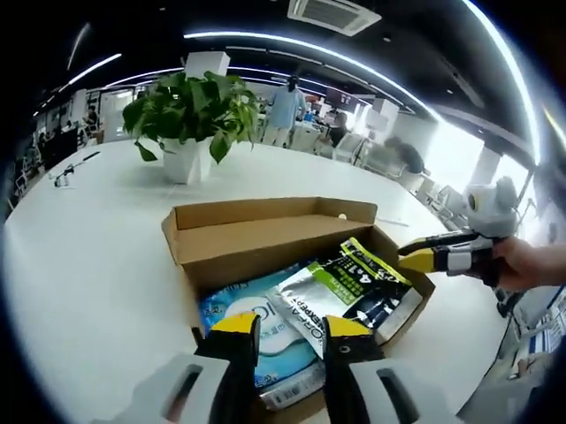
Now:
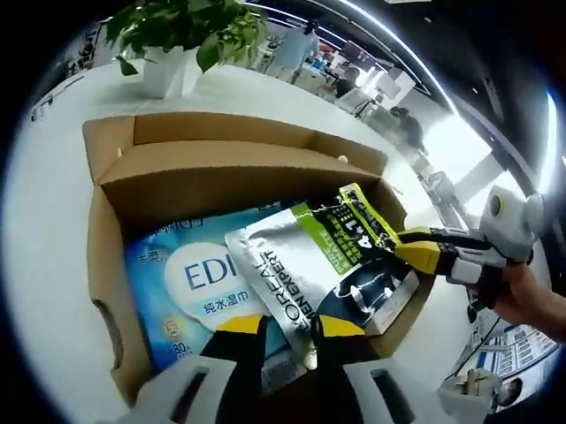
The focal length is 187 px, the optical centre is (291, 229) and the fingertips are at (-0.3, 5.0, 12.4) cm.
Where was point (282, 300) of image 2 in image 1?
[308, 327]
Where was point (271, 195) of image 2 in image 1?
[292, 259]
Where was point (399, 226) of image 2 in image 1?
[393, 258]
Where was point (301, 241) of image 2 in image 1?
[317, 288]
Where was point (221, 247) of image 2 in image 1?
[263, 298]
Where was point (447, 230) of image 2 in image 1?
[440, 235]
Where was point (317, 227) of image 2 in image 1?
[327, 276]
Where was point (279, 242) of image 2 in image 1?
[301, 291]
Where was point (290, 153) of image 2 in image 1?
[301, 222]
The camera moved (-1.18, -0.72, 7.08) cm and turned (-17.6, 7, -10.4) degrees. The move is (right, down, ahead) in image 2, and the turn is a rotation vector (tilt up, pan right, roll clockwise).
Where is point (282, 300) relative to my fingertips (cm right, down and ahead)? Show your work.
Match in image 1: (308, 327)
Lens distortion: too large to triangulate
Estimated depth ~ 12.7 cm
Right of the camera ~ -0.7 cm
Down from the camera ~ 5.1 cm
From the fingertips = (right, down, depth) - fingertips = (-0.7, 5.1, 12.7) - (-0.3, 5.0, 12.4) = (-0.4, 0.1, 0.3) cm
Between the fingers? yes
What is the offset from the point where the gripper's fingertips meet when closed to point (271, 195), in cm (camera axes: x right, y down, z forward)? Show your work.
Match in image 1: (292, 259)
Lens distortion: small
Corrected for the turn = (292, 259) rotated by (17.6, -7, 10.4) degrees = (269, 199)
Parallax in y = 199 - 195 = 4 px, too small to triangulate
Estimated depth ~ 15.9 cm
Right of the camera = (x - centre x) * depth / focal length = (271 - 291) * 15.9 / 187 = -1.7 cm
Down from the camera = (y - centre y) * depth / focal length = (195 - 229) * 15.9 / 187 = -2.9 cm
From the fingertips = (right, down, depth) - fingertips = (-1.7, -2.9, 15.9) - (-0.3, 5.0, 12.4) = (-1.4, -7.9, 3.5) cm
Between the fingers? no
